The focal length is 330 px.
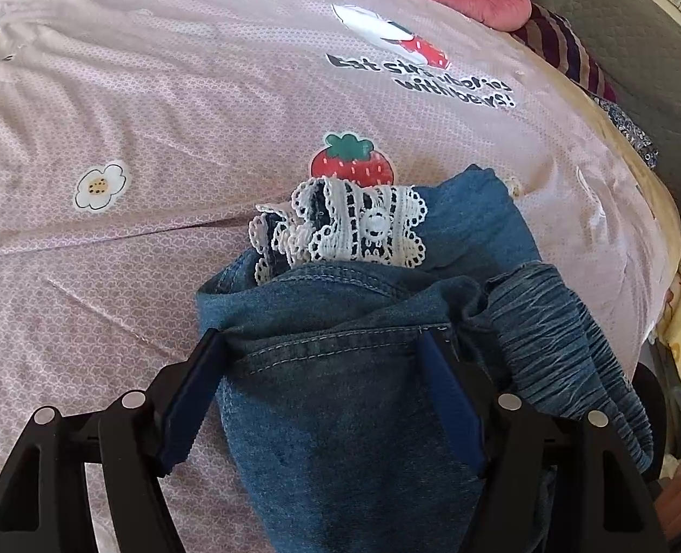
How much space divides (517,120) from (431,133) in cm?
16.6

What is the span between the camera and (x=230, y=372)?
0.341 feet

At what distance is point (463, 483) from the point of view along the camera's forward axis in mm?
97

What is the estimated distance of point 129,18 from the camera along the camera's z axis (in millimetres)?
205

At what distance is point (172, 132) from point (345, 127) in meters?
0.118

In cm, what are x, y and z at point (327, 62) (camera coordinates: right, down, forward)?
(-0.9, -19.0, 25.2)

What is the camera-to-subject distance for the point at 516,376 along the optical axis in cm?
11.4

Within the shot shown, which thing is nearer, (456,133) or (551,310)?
(551,310)

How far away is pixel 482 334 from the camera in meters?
0.129

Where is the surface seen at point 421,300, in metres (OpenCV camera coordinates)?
(0.030, 0.009, 0.121)

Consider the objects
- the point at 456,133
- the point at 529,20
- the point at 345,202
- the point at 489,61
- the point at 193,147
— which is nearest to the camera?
the point at 345,202

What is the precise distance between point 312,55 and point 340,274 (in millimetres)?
238

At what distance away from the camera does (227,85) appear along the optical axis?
0.199 meters

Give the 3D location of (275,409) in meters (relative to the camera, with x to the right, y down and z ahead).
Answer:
(-0.020, 0.042, 0.098)

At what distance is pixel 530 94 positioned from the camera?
376 millimetres

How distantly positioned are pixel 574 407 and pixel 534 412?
54 millimetres

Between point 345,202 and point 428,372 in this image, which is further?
point 345,202

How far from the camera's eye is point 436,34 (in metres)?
0.380

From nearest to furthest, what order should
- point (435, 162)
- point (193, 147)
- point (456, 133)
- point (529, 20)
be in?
point (193, 147), point (435, 162), point (456, 133), point (529, 20)

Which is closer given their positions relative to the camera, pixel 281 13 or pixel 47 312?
pixel 47 312

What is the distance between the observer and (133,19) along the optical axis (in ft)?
0.677

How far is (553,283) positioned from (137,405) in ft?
0.509

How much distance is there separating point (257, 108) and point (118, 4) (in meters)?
0.267
